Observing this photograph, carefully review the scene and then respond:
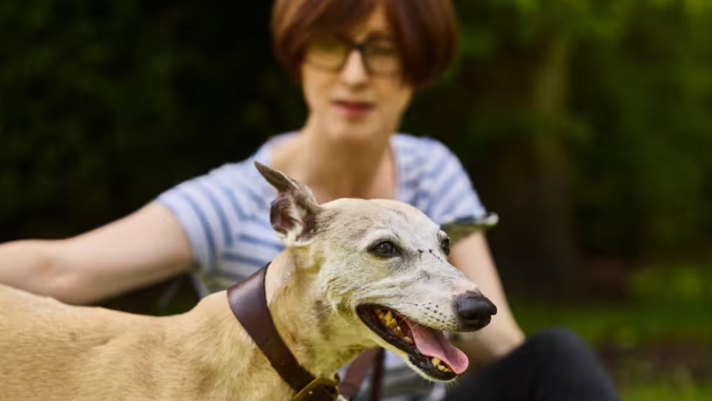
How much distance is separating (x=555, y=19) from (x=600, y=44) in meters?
2.69

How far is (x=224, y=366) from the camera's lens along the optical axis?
6.98 feet

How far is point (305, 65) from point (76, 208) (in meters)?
4.78

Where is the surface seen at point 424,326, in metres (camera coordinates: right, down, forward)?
(0.13, 0.25, 2.03)

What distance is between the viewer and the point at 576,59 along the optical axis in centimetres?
1062

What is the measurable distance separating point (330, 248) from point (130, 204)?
575 cm

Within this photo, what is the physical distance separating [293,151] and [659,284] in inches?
320

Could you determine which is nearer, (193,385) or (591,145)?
(193,385)

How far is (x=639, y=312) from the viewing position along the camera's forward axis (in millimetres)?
8977

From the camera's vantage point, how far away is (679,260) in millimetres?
12445

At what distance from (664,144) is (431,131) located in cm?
448

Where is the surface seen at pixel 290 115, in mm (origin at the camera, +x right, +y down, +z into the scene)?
(-497, -643, 7812)

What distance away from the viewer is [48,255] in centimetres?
257

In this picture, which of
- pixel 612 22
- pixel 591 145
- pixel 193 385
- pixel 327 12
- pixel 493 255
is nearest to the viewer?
pixel 193 385

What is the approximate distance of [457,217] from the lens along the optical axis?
10.6 ft

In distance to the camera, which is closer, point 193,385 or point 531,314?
point 193,385

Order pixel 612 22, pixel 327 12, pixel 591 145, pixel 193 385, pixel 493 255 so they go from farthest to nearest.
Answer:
1. pixel 591 145
2. pixel 493 255
3. pixel 612 22
4. pixel 327 12
5. pixel 193 385

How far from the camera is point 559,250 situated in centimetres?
920

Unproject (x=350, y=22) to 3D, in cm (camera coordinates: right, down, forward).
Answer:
(-1, -52, 302)

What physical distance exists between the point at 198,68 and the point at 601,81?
4937mm

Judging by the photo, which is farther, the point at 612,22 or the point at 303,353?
the point at 612,22

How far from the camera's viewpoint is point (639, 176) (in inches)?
466

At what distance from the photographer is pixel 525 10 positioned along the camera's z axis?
647cm
